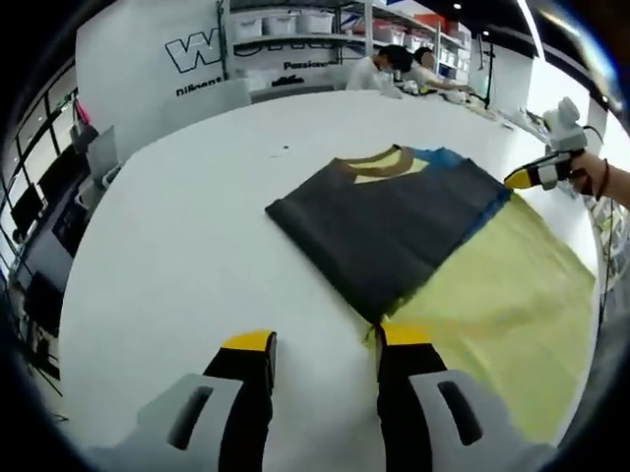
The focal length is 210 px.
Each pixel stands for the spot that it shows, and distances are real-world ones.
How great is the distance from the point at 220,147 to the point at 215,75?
84.78 inches

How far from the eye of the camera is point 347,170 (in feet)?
0.837

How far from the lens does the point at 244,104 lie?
0.818m

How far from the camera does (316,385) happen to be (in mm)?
102

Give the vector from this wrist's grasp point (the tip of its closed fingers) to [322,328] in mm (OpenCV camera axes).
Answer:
(4, 11, 4)

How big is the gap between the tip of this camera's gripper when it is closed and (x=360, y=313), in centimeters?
3.0

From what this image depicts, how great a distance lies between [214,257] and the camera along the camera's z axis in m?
0.175

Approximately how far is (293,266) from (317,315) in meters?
0.045

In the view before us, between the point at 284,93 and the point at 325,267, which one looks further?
the point at 284,93

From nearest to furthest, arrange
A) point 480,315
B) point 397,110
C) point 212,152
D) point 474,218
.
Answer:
point 480,315 < point 474,218 < point 212,152 < point 397,110

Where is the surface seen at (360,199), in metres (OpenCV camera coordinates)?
(0.042, -0.038, 0.213)

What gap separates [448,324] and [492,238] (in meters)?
0.125

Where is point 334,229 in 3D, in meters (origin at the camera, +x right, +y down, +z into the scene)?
(0.012, -0.005, 0.181)

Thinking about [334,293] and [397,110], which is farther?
[397,110]

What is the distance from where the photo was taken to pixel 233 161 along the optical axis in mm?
311

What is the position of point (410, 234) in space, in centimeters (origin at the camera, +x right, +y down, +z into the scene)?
(8.1, -0.1, 17.4)

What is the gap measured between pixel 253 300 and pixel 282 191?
0.138 m

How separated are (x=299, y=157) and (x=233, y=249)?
0.600 feet

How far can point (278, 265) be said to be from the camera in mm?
166

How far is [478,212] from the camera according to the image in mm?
194

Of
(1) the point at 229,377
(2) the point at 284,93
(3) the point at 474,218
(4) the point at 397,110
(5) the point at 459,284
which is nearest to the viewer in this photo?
(1) the point at 229,377

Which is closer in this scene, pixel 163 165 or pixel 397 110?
pixel 163 165

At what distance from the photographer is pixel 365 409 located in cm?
8.9

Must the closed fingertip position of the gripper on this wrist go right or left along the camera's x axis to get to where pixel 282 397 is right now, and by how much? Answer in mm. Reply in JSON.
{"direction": "left", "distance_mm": 20}

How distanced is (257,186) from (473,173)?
0.324m

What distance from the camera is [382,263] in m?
0.153

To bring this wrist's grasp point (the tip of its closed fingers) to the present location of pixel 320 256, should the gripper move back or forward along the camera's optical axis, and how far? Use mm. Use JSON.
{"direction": "forward", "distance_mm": 36}
